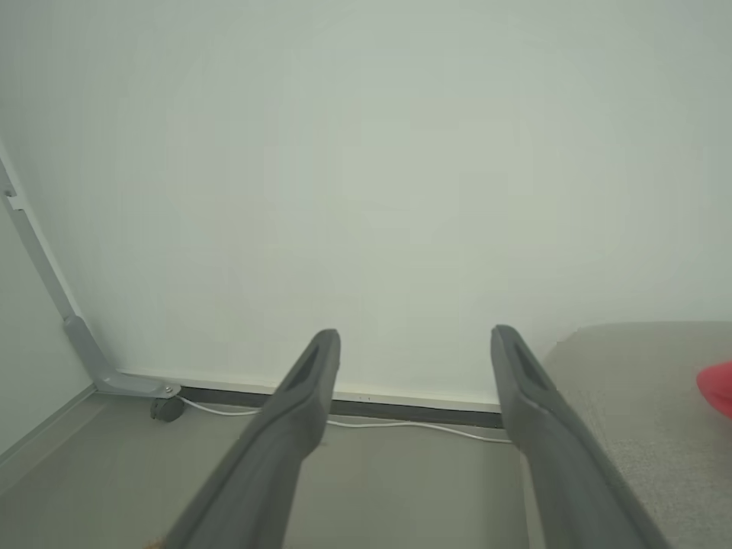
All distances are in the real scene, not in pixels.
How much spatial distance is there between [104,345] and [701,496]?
1124 mm

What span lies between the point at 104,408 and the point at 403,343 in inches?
30.77

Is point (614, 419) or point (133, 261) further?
point (133, 261)

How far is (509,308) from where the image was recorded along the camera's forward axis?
0.64 meters

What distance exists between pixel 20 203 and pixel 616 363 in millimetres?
1056

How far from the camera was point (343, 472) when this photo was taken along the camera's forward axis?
2.289 feet

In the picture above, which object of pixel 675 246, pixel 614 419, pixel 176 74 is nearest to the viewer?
pixel 614 419

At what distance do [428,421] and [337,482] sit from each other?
0.23 metres

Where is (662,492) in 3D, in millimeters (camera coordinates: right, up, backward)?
(212, -157, -231)

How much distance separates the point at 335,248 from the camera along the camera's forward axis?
26.70 inches

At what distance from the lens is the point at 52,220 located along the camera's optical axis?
813 mm

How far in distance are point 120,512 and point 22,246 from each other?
547 mm

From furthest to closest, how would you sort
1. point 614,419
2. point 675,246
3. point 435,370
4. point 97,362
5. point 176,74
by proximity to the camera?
1. point 97,362
2. point 435,370
3. point 176,74
4. point 675,246
5. point 614,419

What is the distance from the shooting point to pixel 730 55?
408mm

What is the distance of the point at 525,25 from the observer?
468mm

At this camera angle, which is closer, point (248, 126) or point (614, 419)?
point (614, 419)

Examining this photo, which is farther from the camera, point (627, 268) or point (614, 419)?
point (627, 268)

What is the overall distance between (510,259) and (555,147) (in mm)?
180

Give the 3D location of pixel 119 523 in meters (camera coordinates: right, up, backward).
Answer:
(-0.434, -0.437, -0.654)

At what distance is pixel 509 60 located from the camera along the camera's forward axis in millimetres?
489

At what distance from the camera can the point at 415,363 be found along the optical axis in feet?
2.44

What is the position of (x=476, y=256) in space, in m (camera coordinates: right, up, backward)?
(0.184, 0.030, -0.617)

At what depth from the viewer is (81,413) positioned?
906 mm
